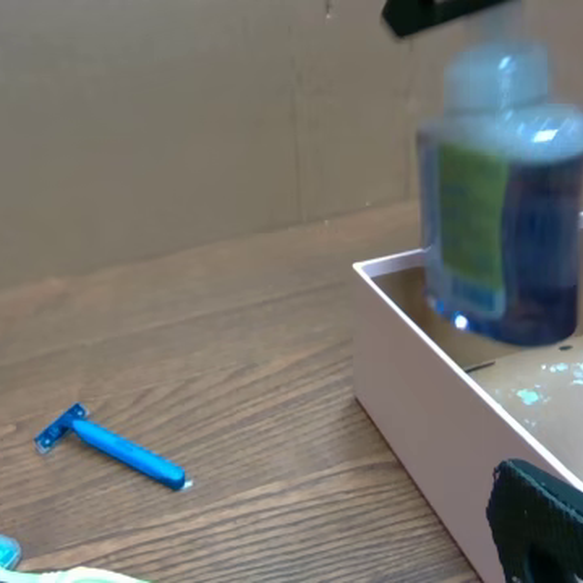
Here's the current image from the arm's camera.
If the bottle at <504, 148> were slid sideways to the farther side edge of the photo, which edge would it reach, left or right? left
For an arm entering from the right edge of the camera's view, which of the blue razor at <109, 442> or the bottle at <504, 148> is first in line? the bottle
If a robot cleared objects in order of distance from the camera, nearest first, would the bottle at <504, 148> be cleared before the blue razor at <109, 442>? yes
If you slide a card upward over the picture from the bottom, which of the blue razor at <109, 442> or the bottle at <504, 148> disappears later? the bottle
